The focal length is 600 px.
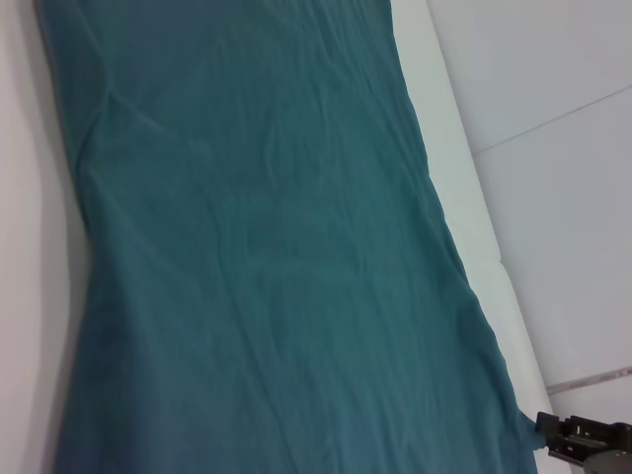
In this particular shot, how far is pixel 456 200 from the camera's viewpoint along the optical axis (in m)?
0.764

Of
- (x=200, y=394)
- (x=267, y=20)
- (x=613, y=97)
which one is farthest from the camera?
(x=613, y=97)

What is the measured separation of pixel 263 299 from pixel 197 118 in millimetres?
101

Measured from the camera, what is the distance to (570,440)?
1.764 ft

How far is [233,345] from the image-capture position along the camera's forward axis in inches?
10.84

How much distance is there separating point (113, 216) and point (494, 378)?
0.418 metres

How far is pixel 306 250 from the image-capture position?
1.211 ft

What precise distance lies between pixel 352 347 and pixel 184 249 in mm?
148

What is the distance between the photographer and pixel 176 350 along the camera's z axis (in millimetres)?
239

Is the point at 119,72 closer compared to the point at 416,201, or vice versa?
the point at 119,72

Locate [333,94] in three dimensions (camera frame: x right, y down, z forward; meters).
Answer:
(0.020, -0.125, 0.513)

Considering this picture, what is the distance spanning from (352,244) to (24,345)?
0.270 meters

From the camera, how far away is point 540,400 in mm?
752

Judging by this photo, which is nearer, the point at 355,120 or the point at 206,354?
the point at 206,354

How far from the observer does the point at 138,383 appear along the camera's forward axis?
0.203 meters

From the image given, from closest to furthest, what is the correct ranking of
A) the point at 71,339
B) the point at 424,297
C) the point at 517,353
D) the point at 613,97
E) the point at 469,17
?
the point at 71,339 < the point at 424,297 < the point at 517,353 < the point at 613,97 < the point at 469,17

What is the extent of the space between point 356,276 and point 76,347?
0.786 feet

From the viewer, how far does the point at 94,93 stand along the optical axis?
0.239 m

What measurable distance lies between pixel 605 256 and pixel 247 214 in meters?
0.657

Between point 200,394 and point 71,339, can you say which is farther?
point 200,394

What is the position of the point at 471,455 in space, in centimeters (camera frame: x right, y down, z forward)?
(12.8, 17.0, 48.0)

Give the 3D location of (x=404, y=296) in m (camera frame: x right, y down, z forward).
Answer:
(0.076, 0.045, 0.483)

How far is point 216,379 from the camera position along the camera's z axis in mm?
256
